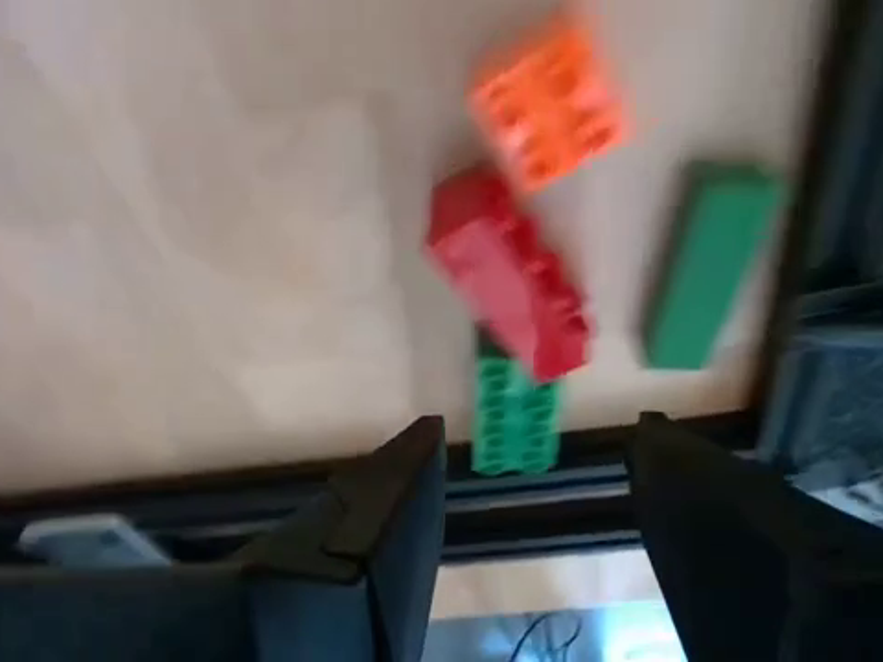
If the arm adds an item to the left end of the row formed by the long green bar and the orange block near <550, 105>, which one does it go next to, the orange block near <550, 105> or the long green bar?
the orange block

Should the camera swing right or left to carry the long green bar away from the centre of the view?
left

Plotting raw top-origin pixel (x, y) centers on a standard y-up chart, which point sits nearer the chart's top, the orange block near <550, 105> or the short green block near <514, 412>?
the short green block

